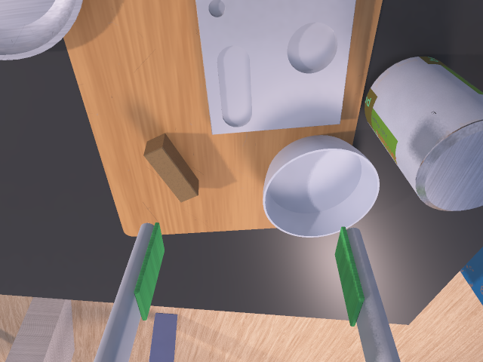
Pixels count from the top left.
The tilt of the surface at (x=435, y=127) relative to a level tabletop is 90 deg.
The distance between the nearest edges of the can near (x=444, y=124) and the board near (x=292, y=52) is 22 mm.
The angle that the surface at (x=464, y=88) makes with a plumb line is 0 deg.
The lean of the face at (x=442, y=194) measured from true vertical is 90 deg.
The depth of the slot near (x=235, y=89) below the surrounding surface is 3 mm.
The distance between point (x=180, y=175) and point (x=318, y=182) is 136 mm.
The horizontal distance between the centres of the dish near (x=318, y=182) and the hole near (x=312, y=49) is 130 mm.
